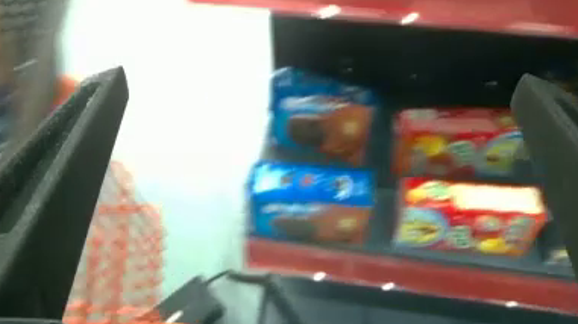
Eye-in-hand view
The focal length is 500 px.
what is distance of the orange box at pixel (457, 215) to the camera
Give it in cm. Just the number.
53.9
What does the orange box at pixel (457, 215) measure lengthwise? Give it in cm. Just the number.
15.4
